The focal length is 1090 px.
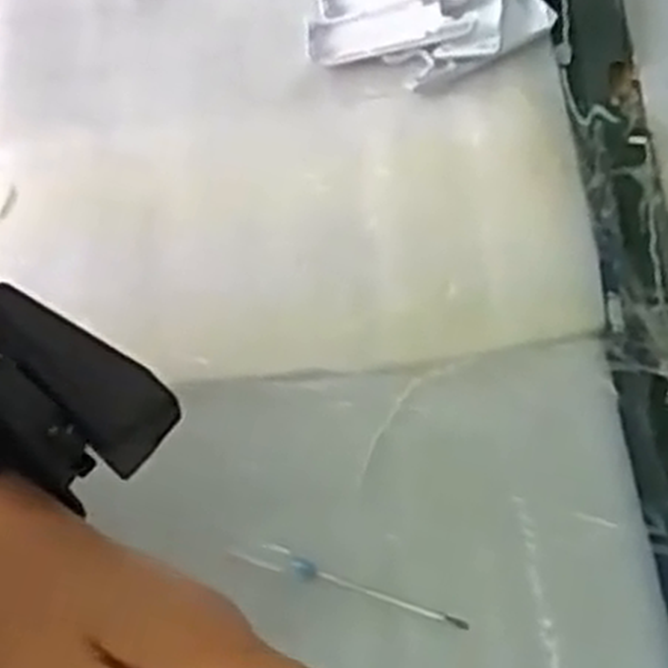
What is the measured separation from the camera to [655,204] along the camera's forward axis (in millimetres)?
624

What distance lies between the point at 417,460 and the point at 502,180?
0.535 feet

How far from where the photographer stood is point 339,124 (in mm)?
632

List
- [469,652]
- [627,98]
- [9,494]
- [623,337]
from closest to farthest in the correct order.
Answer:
[9,494] → [469,652] → [623,337] → [627,98]

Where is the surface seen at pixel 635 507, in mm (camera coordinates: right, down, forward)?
(148, 84, 558)

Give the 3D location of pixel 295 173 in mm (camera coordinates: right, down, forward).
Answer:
(-22, -93, 621)

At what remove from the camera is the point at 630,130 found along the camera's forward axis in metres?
0.65

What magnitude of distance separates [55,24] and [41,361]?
1.356ft

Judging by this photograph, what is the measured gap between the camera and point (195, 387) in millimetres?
579

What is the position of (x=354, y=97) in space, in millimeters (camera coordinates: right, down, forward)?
(12, -141, 640)

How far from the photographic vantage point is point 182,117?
64.5 centimetres

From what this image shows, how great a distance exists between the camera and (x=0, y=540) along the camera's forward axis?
309 millimetres

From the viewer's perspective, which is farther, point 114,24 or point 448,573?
point 114,24

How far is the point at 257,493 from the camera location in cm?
56.4

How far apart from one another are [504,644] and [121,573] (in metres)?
0.27

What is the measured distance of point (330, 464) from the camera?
0.57 m

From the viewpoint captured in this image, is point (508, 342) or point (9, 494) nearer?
point (9, 494)

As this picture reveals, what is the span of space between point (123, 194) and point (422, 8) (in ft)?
0.70

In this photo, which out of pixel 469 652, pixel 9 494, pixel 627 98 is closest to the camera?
pixel 9 494

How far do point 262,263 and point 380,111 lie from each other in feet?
0.39

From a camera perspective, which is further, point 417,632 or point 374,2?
point 374,2

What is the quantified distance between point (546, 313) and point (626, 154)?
124 millimetres

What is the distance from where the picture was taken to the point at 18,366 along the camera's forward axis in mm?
327
